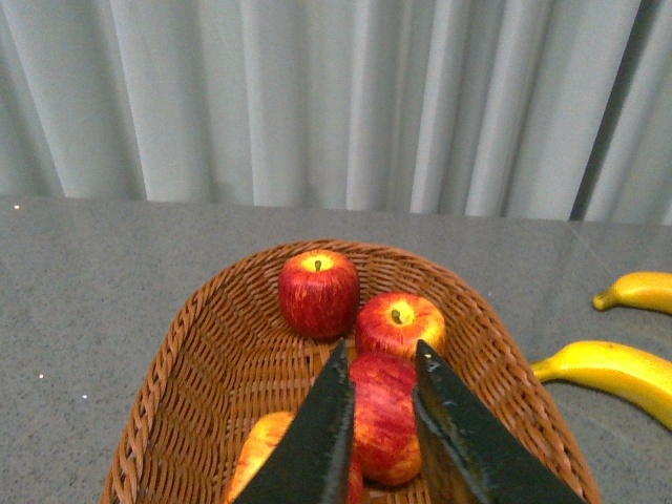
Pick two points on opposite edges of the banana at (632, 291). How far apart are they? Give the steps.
Actual span ≈ 3.7 cm
Endpoints: (632, 307), (634, 272)
Span in the image = √((634 − 632)² + (307 − 272)²) = 35 px
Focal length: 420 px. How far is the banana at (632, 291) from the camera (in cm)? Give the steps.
Depth = focal length × actual span / span in the image = 420 × 3.7 / 35 = 44.4 cm
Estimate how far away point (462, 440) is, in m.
0.068
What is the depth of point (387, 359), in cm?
25.0
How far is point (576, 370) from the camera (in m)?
0.333
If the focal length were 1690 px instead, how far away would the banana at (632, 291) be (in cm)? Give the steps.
Depth = focal length × actual span / span in the image = 1690 × 3.7 / 35 = 178.7 cm
